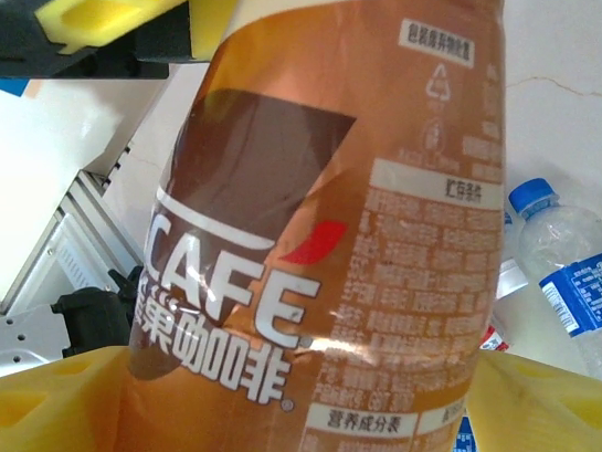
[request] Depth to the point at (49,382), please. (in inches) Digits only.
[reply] 2.9
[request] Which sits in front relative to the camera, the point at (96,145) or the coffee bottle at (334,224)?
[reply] coffee bottle at (334,224)
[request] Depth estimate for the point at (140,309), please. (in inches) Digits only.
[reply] 2.7
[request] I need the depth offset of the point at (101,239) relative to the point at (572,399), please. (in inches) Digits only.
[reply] 21.5
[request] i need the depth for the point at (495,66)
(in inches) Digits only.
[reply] 2.5
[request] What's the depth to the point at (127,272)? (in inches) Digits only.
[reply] 22.9
